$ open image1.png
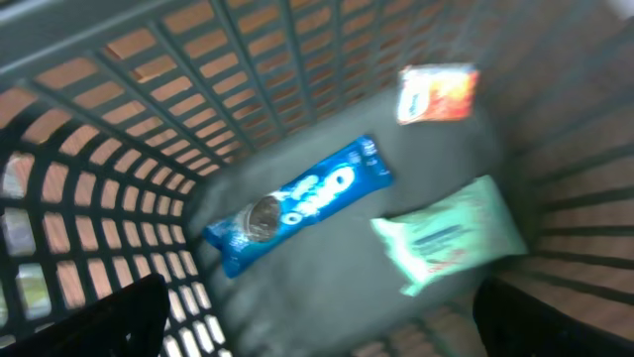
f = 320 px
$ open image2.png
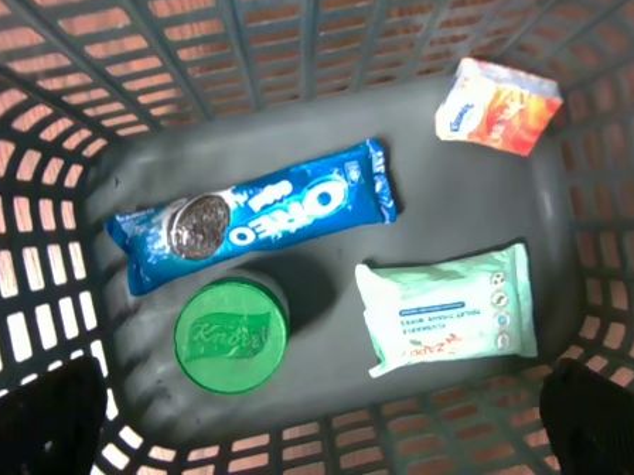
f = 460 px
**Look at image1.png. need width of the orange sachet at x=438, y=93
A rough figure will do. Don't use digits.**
eighty-one millimetres

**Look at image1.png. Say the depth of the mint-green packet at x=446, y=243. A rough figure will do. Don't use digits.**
three hundred seventeen millimetres

